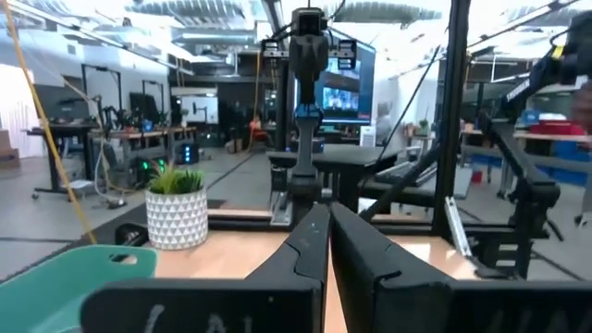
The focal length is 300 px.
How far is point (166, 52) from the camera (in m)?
5.452
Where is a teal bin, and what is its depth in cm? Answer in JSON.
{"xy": [43, 295], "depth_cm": 40.5}
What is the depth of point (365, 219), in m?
0.779
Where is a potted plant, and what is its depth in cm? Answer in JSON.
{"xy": [176, 192], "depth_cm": 65.5}
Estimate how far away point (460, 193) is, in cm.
95.3
